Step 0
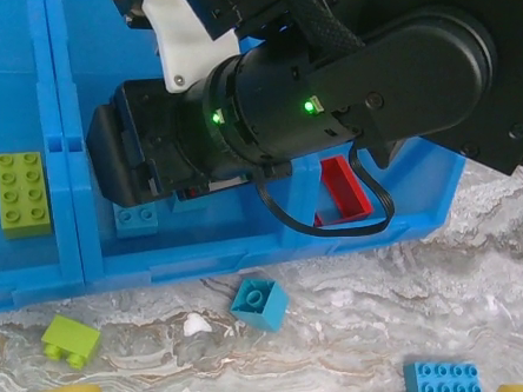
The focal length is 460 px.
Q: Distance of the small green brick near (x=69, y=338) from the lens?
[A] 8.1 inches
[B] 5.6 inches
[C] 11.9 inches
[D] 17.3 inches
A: C
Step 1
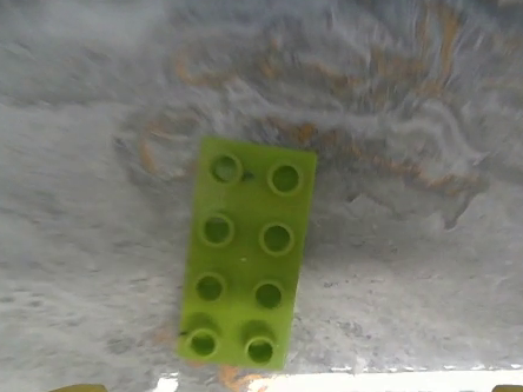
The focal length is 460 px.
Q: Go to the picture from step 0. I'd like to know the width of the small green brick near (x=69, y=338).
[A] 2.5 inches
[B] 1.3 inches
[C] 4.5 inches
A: B
